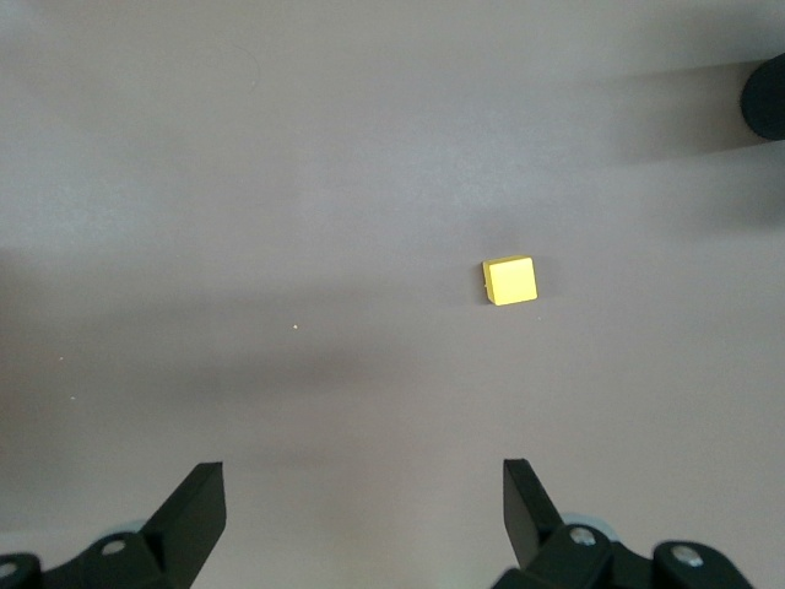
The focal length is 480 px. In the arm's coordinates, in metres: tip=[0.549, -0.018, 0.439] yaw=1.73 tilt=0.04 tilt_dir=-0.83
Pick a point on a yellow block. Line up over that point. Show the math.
Yellow block: at (510, 282)
Spot straight below the gripper: (394, 296)
Error right in the image ~ 0.137 m
Error up in the image ~ 0.021 m
Image right, in the arm's axes = (cos(yaw), sin(yaw)) = (cos(1.73), sin(1.73)) = (-0.159, 0.987)
Image up, in the arm's axes = (-sin(yaw), cos(yaw)) = (-0.987, -0.159)
Move = error right * image right + error up * image up = 0.137 * (-0.159, 0.987) + 0.021 * (-0.987, -0.159) = (-0.043, 0.132) m
Goal = tip + move = (0.549, -0.018) + (-0.043, 0.132) = (0.506, 0.114) m
Distance to move = sqrt((-0.043)**2 + 0.132**2) = 0.139 m
Already lined up (within 0.02 m)? 0.139 >= 0.02, so no
